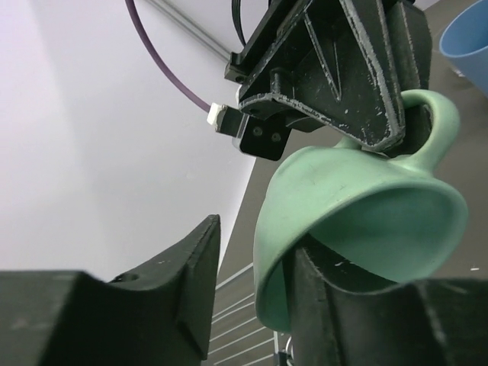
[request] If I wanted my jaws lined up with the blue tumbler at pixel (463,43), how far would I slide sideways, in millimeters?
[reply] 277 mm right.
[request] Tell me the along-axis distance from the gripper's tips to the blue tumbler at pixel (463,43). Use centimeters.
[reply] Around 30.8 cm.
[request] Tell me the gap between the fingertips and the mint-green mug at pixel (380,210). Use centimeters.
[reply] Around 6.0 cm.
